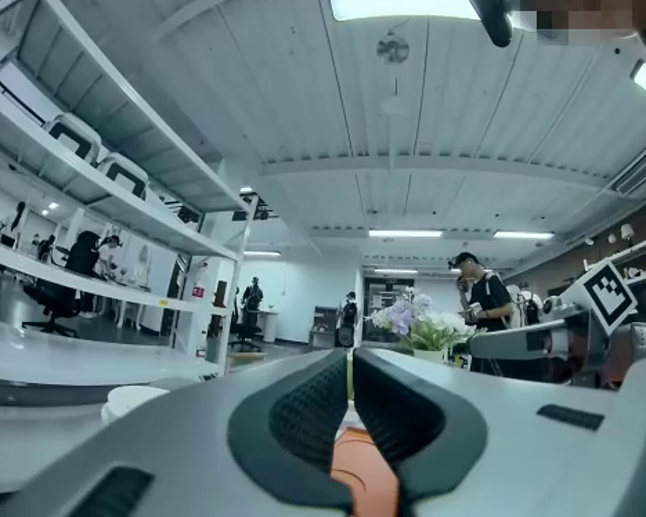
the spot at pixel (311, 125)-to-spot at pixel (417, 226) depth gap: 1.8 m.
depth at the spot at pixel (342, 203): 3.4 m.
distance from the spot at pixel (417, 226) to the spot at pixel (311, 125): 2.8 m.
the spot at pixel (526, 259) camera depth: 3.7 m.
